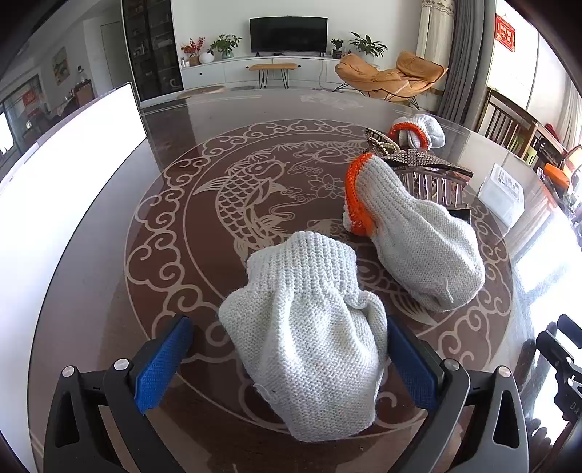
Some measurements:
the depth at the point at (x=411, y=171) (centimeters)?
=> 12.5 cm
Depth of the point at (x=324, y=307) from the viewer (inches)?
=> 3.1 in
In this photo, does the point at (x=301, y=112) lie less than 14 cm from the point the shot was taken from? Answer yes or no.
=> no
